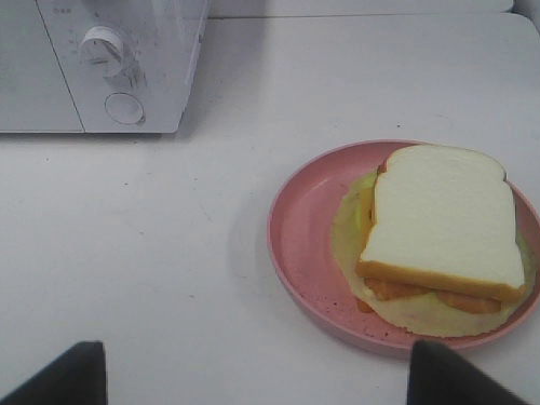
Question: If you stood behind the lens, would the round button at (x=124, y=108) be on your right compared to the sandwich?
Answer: no

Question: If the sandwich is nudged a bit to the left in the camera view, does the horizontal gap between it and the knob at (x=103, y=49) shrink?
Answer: yes

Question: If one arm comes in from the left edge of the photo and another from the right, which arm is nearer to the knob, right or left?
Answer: left

